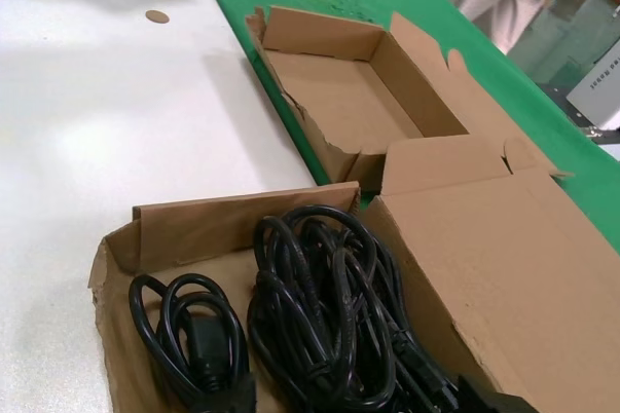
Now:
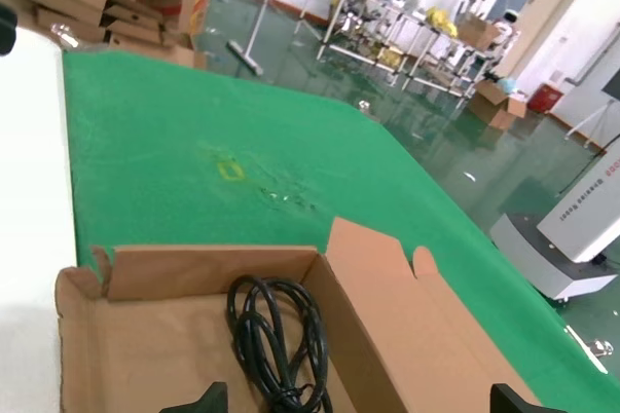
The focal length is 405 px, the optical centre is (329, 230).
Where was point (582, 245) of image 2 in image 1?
[611, 111]
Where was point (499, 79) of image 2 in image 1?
out of view
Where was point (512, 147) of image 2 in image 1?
[554, 28]
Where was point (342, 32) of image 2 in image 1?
out of view
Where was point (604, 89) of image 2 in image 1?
out of view
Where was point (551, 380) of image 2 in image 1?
[548, 136]
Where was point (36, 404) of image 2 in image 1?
[243, 87]
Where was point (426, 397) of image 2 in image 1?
[458, 105]
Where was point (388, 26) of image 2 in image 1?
out of view
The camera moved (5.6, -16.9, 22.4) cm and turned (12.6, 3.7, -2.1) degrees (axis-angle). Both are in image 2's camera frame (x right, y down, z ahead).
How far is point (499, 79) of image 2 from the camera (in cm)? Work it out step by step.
In image 1: out of view, so can't triangulate
Estimated depth: about 497.5 cm
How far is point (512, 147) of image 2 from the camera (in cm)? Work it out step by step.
In image 1: (554, 28)
Lens distortion: small
Corrected for the turn = (554, 28) rotated by (-12.6, -3.7, 2.1) degrees = (511, 141)
Shift in y = 141 - 147 = -6 px, too small to triangulate
Estimated depth: about 461.1 cm
